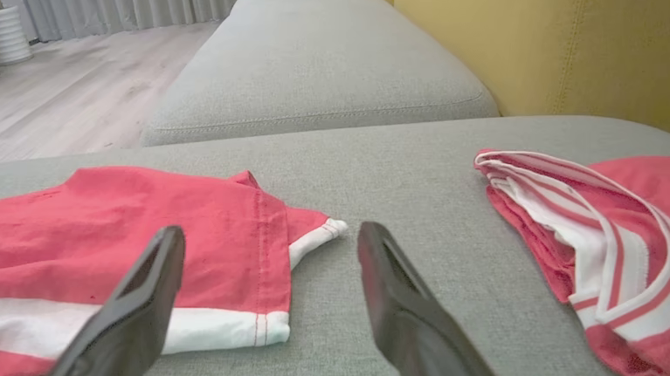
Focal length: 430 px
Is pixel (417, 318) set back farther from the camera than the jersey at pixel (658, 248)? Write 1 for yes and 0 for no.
0

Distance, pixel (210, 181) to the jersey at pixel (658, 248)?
25.1 centimeters

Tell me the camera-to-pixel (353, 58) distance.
74.8 centimeters

